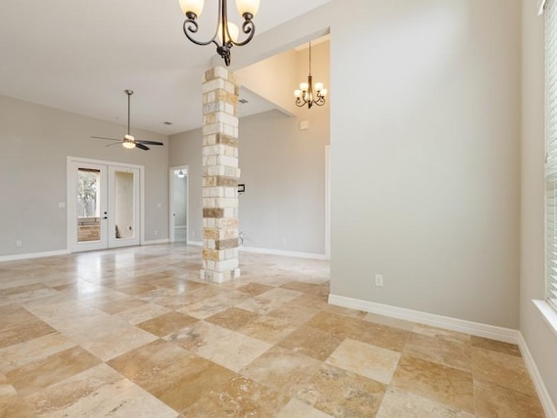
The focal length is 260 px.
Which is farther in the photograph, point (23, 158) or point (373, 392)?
point (23, 158)

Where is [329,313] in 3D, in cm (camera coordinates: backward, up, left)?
(-286, -114, -55)

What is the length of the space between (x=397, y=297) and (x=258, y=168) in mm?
4877

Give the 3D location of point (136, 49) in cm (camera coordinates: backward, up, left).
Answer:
(-408, 249, 222)

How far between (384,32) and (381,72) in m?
0.42

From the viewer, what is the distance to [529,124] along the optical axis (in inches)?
78.9

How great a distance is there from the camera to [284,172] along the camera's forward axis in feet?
21.1

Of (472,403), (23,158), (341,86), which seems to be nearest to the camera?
(472,403)

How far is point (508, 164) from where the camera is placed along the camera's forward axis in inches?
88.6

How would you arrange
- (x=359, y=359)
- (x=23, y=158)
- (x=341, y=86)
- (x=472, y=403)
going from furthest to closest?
(x=23, y=158), (x=341, y=86), (x=359, y=359), (x=472, y=403)

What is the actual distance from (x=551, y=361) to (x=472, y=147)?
5.53 ft

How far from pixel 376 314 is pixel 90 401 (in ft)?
8.24

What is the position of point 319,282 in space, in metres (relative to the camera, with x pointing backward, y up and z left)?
(-4.08, -1.14, -0.63)

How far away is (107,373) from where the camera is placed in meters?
1.80

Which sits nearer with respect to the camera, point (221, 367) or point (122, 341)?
point (221, 367)

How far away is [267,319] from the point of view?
2.71 m

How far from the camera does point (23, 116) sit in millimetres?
5829

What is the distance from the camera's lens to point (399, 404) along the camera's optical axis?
154 centimetres

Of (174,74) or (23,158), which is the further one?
(23,158)

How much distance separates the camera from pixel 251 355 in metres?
2.03

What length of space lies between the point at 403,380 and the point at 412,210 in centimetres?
154

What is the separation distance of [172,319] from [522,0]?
167 inches

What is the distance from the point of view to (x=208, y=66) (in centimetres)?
451
